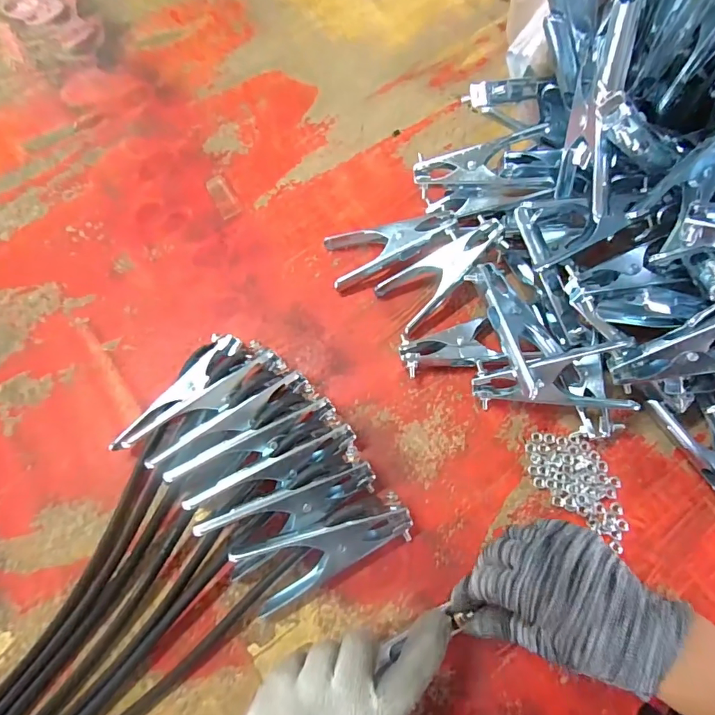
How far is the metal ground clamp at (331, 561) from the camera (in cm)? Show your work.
Endpoints: (263, 605), (412, 524)
Actual size ≈ 13.6 cm
Size in pixels = √((412 - 263)² + (605 - 524)²) = 170 px
Focal length ≈ 450 px
Depth = focal length · actual size / size in pixels = 450 · 13.6 / 170 = 36.0 cm
